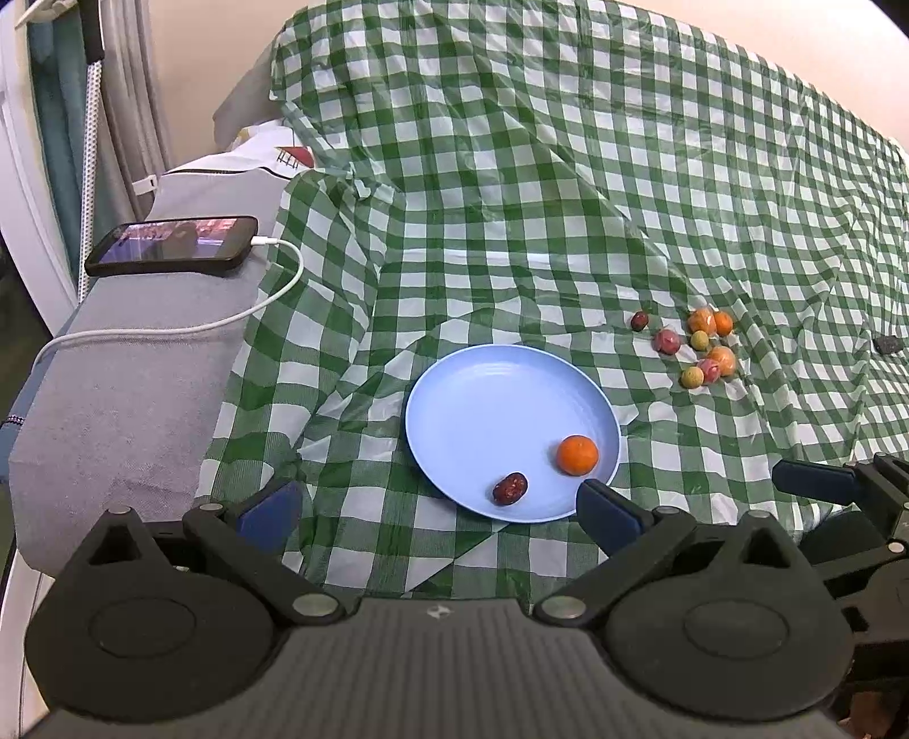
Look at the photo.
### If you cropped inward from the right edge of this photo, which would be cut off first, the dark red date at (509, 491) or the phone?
the dark red date

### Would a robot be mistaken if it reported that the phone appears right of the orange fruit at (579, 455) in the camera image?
yes

